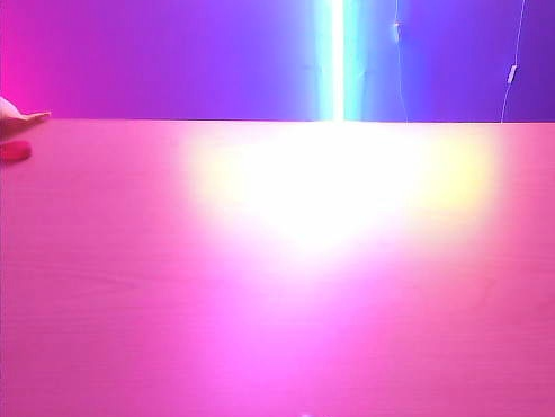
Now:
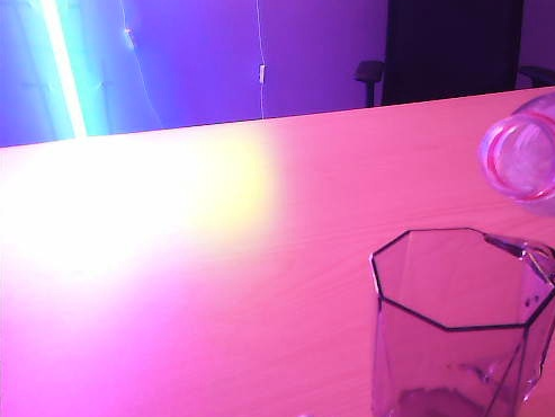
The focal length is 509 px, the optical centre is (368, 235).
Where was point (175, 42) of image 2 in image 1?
[436, 38]
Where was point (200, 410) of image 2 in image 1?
[507, 412]
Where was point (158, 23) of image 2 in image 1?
[425, 19]
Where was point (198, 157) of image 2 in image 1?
[478, 153]
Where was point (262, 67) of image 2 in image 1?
[514, 67]
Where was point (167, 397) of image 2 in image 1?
[473, 387]
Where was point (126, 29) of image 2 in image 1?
[396, 23]
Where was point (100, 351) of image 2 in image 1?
[407, 323]
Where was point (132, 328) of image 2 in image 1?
[433, 309]
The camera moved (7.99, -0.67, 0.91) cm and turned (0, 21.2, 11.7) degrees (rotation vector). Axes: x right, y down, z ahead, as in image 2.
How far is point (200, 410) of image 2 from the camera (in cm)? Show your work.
In image 1: (507, 412)
Lens distortion: small
Corrected for the turn = (507, 412) rotated by (0, -21.2, -11.7) degrees = (348, 393)
Shift in x = 348 - 200 = 148 px
Pixels from centre = 348 - 368 = -20 px
Depth = (focal length × move right - pixels from centre × move ahead) / shift = (509 × 7.99 - (-20) × 0.91) / 148 = (4066.91 - (-18.2)) / 148 = 4085.11 / 148 = 27.6 cm
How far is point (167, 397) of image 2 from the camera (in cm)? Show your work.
In image 1: (473, 387)
Lens distortion: small
Corrected for the turn = (473, 387) rotated by (0, -21.2, -11.7) degrees = (312, 379)
Shift in x = 312 - 167 = 145 px
Pixels from centre = 312 - 368 = -56 px
Depth = (focal length × move right - pixels from centre × move ahead) / shift = (509 × 7.99 - (-56) × 0.91) / 145 = (4066.91 - (-50.96)) / 145 = 4117.87 / 145 = 28.4 cm
